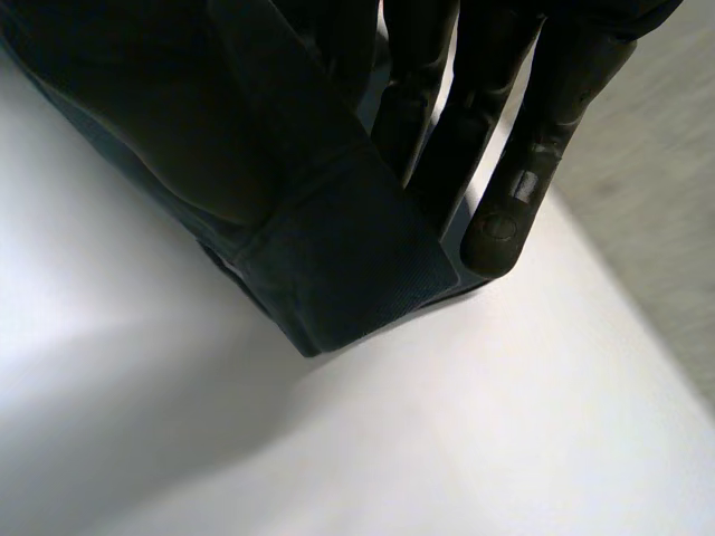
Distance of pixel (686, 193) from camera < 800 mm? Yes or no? Yes
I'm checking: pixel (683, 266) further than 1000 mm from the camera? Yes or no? No
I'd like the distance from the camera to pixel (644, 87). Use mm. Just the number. 628
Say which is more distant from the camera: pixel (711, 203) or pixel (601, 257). pixel (601, 257)
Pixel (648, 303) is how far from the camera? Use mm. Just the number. 681
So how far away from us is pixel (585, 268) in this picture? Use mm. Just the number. 663
